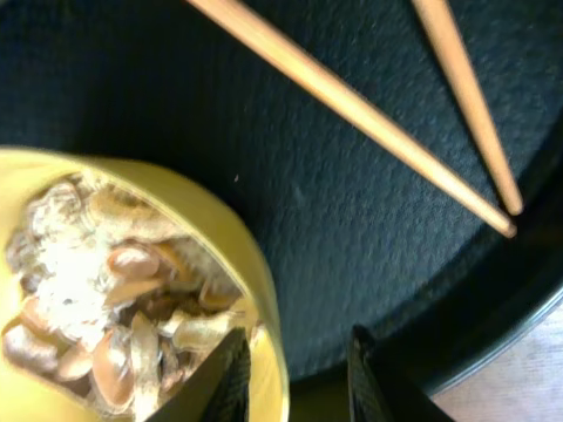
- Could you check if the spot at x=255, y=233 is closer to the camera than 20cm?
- Yes
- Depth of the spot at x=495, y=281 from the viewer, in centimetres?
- ~12.1cm
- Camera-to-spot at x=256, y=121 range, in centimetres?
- ~12.3cm
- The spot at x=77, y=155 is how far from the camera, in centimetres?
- ~13.7cm
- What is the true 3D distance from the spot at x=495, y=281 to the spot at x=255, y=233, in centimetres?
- ~8.2cm
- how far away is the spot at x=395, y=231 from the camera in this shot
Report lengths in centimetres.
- ~12.7cm
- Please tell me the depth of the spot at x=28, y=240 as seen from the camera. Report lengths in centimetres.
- ~13.2cm
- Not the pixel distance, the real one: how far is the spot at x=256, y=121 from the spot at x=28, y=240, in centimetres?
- ~8.7cm
